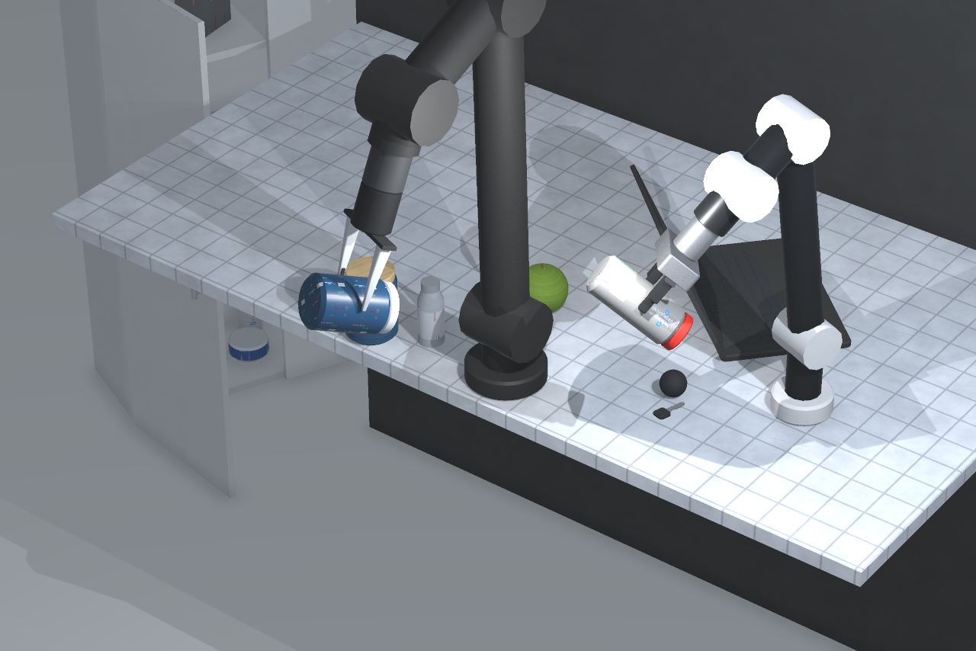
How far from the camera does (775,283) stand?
15.460 feet

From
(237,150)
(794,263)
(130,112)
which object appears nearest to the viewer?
(794,263)

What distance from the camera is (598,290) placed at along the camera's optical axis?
4110mm

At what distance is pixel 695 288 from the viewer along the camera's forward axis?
15.309 feet

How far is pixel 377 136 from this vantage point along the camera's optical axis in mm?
4033

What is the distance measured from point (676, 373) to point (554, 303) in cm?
27.1

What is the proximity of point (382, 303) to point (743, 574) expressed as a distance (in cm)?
160.9

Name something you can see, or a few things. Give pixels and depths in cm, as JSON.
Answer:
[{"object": "ball", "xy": [672, 383], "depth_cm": 445.0}, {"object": "jar", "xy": [345, 305], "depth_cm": 409.7}]

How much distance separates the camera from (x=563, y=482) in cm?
571.2

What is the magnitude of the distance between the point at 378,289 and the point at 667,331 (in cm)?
41.2

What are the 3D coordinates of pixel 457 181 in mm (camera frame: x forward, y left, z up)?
(4992, 53, 247)

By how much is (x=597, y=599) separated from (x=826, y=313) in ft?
3.63

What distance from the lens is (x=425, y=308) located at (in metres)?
4.55

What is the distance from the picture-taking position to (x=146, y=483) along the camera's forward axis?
5.85m

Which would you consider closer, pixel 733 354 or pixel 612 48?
pixel 733 354

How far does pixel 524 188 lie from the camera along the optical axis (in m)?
4.30

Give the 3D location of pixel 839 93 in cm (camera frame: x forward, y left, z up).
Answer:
(483.3, -58.1, 38.4)

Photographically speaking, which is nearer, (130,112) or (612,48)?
(612,48)
